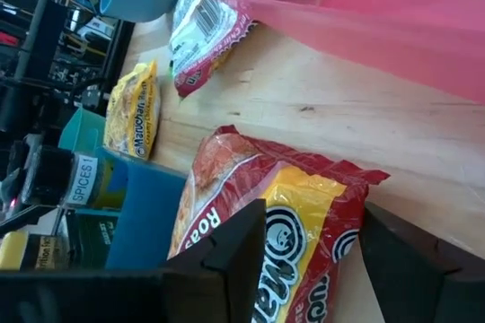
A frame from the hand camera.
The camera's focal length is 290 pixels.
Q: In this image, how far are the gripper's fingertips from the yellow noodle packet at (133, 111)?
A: 29.1 cm
